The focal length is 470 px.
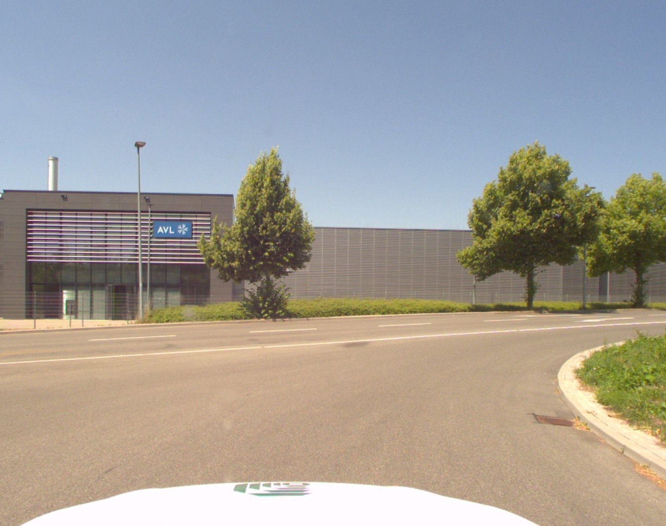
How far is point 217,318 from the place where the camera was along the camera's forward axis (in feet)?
85.3

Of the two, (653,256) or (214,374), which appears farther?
(653,256)

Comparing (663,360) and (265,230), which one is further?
(265,230)

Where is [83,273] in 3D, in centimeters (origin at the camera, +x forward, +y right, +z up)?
(4272, -2432, -95)

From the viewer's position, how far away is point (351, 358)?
11.9 m

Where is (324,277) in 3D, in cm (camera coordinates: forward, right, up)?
(4523, -106, -141)

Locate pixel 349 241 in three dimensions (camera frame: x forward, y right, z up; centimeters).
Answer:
(4598, 123, 189)

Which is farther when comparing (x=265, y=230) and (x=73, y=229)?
(x=73, y=229)

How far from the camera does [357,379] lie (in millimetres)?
8906

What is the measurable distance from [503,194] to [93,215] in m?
34.8

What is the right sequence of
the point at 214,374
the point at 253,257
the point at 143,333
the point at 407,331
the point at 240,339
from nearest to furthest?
the point at 214,374 → the point at 240,339 → the point at 143,333 → the point at 407,331 → the point at 253,257

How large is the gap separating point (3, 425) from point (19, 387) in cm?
254

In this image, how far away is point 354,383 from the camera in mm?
8537

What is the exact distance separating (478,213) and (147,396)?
28.3 metres

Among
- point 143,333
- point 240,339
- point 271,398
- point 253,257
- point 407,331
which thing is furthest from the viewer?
point 253,257

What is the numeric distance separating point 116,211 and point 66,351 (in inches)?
1275

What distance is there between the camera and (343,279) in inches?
1793

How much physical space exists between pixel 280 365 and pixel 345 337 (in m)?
6.27

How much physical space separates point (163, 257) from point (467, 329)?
101 ft

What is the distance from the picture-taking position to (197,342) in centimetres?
1464

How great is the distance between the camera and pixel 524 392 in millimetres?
8378

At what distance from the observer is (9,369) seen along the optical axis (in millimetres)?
9230

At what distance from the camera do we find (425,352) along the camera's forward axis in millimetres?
13298
